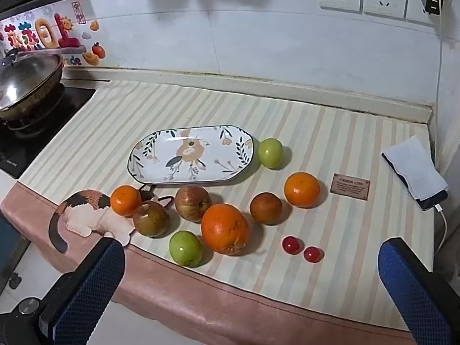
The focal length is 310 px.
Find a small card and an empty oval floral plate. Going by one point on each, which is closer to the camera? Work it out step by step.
Small card: pixel (349, 186), depth ≈ 57.0 cm
Empty oval floral plate: pixel (192, 154), depth ≈ 66.4 cm
Comparison: 57.0 < 66.4
Closer: small card
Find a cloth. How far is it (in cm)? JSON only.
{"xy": [416, 171], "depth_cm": 55.2}
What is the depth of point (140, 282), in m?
0.47
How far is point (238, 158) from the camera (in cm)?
63.7
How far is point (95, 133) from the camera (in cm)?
76.8
